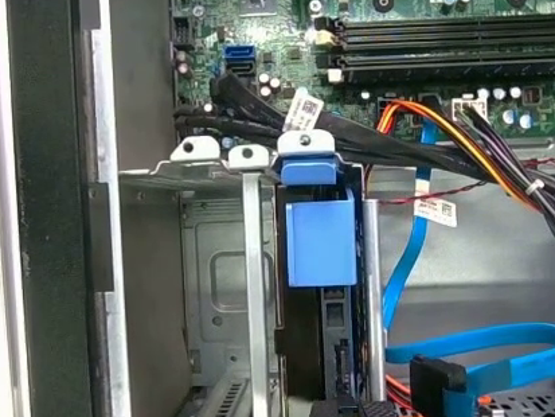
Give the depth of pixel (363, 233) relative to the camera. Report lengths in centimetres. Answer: about 17.6 centimetres
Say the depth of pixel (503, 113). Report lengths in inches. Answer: about 11.4 inches
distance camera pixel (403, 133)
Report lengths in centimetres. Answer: about 29.8 centimetres
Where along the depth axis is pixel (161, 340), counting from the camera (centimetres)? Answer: about 26.4 centimetres
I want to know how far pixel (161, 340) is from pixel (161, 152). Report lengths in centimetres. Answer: about 9.4 centimetres
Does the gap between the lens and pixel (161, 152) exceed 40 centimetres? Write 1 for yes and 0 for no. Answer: 0
